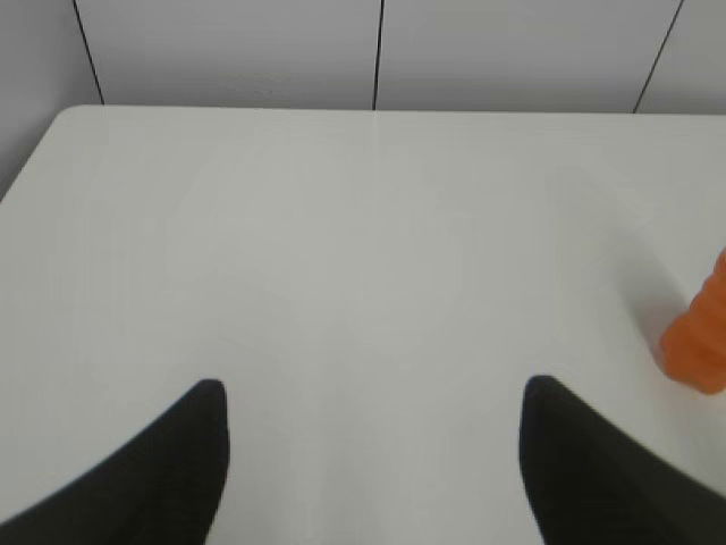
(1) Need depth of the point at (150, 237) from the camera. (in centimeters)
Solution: 53.9 cm.
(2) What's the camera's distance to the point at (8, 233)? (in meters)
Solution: 0.535 m.
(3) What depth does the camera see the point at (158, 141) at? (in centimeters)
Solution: 66.2 cm.
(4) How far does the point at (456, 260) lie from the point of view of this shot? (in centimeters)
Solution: 53.6 cm.
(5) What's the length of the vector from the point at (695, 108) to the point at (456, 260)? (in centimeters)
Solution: 53.8 cm.
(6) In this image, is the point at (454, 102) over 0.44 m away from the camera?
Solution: Yes.
